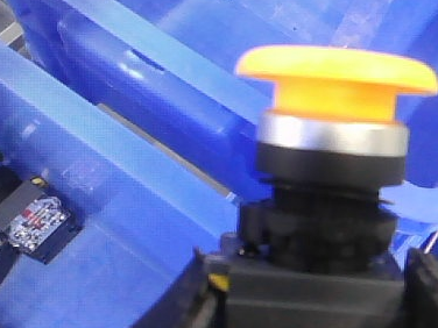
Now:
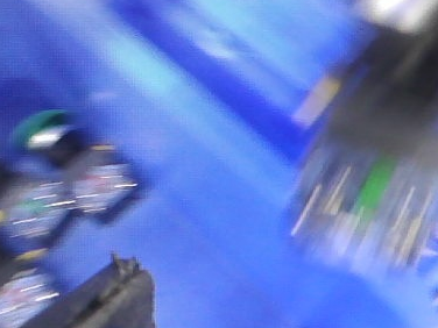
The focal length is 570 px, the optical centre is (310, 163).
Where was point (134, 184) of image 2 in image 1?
[67, 216]
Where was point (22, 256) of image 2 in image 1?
out of view
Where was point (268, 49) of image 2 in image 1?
[179, 67]
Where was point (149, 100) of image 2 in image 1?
[59, 132]
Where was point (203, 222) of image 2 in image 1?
[145, 247]
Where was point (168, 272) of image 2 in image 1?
[116, 302]
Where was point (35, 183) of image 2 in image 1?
out of view
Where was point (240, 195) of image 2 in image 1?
[166, 220]
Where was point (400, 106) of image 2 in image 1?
moved
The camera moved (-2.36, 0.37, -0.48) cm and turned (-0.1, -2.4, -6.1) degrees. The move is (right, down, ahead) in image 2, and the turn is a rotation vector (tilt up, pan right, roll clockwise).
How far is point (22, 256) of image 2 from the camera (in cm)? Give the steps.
In image 1: out of view, so can't triangulate
Depth by eye ≈ 34.7 cm
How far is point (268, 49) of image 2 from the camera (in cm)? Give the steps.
In image 1: (179, 67)
Lens distortion: small
Without the rotation = (179, 67) rotated by (0.1, 2.4, 6.1) degrees = (215, 55)
Parallax in x = 215 - 268 = -53 px
Pixels from centre = 215 - 310 = -95 px
Depth = (focal length * move right - pixels from centre * move ahead) / parallax = (570 * (-2.36) - (-95) * (-0.48)) / (-53) = (-1345.2 - 45.6) / (-53) = -1390.8 / (-53) = 26.2 cm
